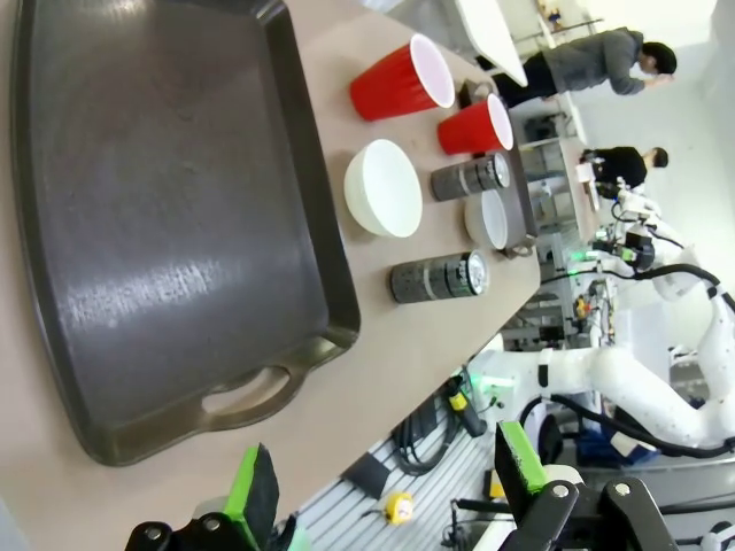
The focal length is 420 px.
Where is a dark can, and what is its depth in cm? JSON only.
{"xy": [455, 276], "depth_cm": 44.6}
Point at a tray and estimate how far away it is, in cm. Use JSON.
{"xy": [190, 270], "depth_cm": 29.7}
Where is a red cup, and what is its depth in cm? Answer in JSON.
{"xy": [409, 80], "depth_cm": 43.3}
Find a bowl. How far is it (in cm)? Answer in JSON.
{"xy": [384, 200], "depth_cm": 43.4}
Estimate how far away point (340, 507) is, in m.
0.589
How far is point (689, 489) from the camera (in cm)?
226.3
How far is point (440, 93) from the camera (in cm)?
45.9
